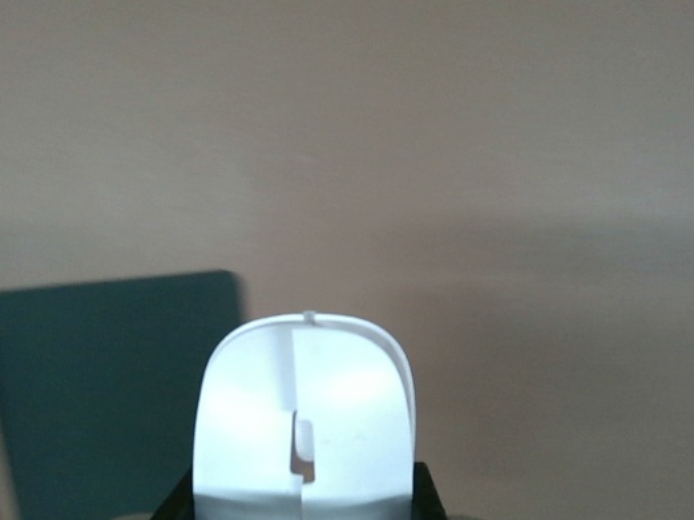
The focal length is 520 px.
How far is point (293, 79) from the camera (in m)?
0.278
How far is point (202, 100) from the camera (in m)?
0.280
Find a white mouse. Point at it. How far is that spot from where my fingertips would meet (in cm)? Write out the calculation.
Where the fingertips would meet: at (308, 503), depth: about 16.4 cm
White mouse: at (305, 428), depth: about 12.5 cm
Forward = object depth - fingertip depth = 12.5 - 16.4 = -3.9 cm
Right of the fingertips: about 0.2 cm
Down from the fingertips: about -3.3 cm
Total distance = sqrt(forward^2 + right^2 + down^2) = sqrt((-3.9)^2 + 0.2^2 + (-3.3)^2) = 5.1 cm
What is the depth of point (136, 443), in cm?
30.9
